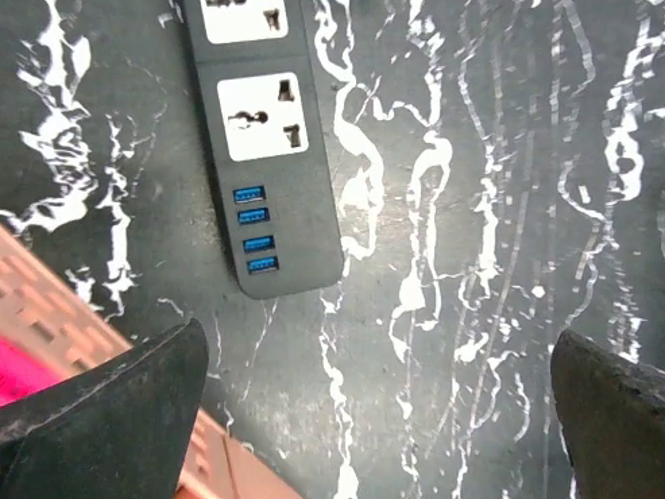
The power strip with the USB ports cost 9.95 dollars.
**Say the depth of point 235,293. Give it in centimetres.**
28.9

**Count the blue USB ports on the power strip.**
four

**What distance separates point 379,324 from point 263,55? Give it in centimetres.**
14.4

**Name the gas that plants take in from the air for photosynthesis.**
carbon dioxide

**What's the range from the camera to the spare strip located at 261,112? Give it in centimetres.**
25.9

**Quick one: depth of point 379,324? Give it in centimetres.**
30.9

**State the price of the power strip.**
9.95 dollars

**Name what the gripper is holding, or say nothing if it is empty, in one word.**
nothing

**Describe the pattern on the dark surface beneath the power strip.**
white marble-like veins

